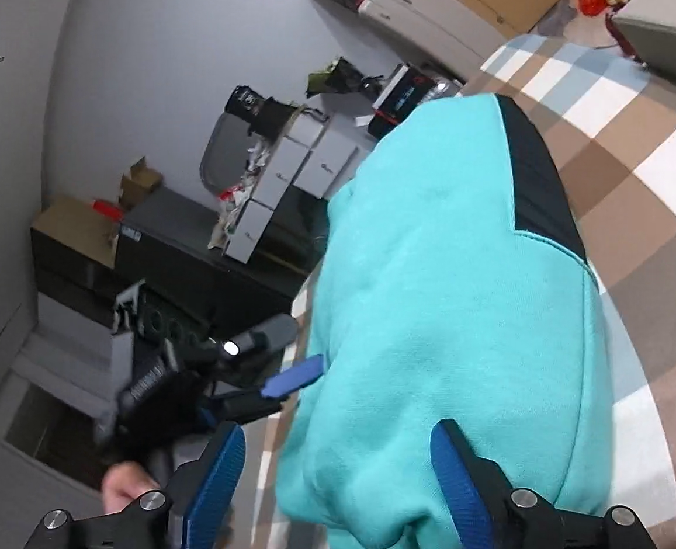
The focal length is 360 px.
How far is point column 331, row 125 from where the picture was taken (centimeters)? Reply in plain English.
The distance from the camera to point column 331, row 125 is 162.5 cm.
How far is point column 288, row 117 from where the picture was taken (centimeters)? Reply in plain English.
The distance from the camera to point column 288, row 117 is 166.1 cm.
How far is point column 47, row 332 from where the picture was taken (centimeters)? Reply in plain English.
The distance from the camera to point column 47, row 332 is 280.3 cm.
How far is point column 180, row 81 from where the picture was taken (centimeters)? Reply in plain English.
The distance from the camera to point column 180, row 81 is 187.1 cm.
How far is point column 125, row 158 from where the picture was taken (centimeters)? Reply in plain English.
The distance from the camera to point column 125, row 158 is 220.3 cm.
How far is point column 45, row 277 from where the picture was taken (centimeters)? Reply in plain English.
The distance from the camera to point column 45, row 277 is 241.9 cm.
